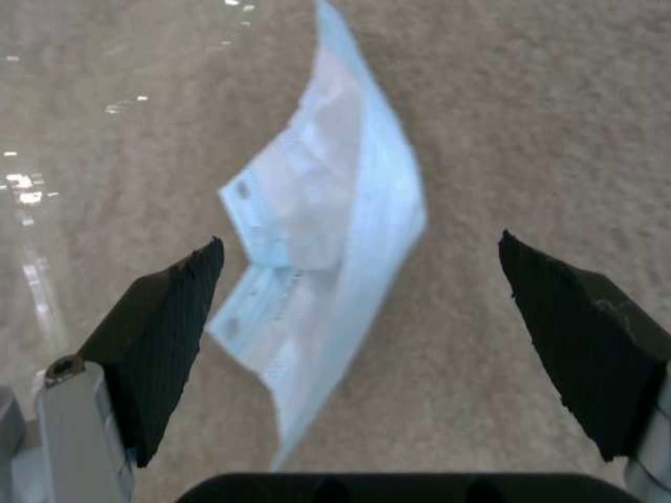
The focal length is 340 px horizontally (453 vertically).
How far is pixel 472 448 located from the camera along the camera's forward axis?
0.157 metres

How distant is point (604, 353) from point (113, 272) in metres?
0.224

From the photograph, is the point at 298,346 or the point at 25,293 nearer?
the point at 298,346

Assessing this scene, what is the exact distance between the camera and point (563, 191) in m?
0.150

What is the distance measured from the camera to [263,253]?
16.7 centimetres

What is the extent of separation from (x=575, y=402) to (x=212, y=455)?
0.543ft

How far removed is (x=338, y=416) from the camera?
0.169 m

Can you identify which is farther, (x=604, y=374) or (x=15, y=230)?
(x=15, y=230)

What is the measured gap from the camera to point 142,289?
0.090 m

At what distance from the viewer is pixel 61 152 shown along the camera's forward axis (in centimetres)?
20.5

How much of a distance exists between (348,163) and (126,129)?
0.133m

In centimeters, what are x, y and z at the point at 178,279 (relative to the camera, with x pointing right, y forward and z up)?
(-4.3, 9.4, -0.6)

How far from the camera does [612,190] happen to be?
14.6cm

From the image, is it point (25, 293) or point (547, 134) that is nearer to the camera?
point (547, 134)

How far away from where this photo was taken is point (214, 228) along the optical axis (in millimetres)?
185

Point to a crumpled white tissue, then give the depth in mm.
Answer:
(328, 237), 156 mm

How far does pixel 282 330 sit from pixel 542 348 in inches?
4.05

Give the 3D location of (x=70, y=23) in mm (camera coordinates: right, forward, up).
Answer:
(-156, 201, 102)
